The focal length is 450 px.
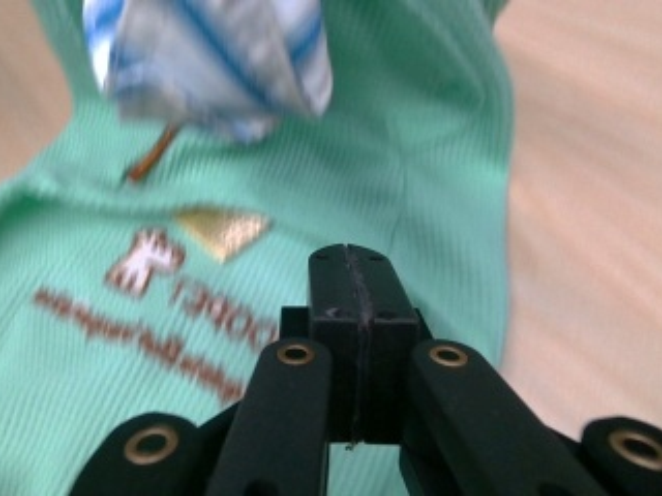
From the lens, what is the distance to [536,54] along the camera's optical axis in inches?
7.50

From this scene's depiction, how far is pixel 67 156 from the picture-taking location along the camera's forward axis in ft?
0.550

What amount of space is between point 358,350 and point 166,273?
92 millimetres

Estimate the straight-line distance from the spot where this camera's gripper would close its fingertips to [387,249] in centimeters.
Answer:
3.9

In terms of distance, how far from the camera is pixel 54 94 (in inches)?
7.27

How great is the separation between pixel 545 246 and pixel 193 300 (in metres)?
0.113

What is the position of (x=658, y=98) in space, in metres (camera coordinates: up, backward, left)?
(0.057, -0.178, -0.123)

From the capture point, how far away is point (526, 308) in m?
0.138

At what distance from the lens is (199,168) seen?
0.161 m

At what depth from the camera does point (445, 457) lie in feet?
0.180

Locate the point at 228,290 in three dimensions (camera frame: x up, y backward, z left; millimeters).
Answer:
(-13, -140, 32)

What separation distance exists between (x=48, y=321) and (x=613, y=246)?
0.591 feet

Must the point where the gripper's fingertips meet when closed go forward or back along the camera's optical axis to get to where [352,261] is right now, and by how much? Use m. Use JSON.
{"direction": "back", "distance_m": 0.017}

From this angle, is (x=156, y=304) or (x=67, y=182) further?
(x=67, y=182)

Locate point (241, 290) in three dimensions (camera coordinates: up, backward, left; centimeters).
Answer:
(-1.3, -14.0, 2.8)

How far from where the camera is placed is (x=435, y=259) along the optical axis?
14.5 centimetres

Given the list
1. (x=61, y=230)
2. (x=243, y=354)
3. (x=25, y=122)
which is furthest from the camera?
(x=25, y=122)

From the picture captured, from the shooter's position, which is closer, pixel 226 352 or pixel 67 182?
pixel 226 352

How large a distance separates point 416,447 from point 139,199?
129mm

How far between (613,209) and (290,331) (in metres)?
0.127

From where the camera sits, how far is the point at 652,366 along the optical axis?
130mm

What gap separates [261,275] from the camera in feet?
0.468

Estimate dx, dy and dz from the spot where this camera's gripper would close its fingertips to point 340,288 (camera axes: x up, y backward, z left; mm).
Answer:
(-1, 30, -1)

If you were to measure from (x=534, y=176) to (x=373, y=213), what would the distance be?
0.192ft

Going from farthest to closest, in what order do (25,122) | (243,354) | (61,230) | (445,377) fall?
(25,122)
(61,230)
(243,354)
(445,377)

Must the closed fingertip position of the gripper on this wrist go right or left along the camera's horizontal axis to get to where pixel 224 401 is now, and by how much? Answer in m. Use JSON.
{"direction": "left", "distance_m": 0.031}

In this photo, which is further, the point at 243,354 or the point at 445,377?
the point at 243,354
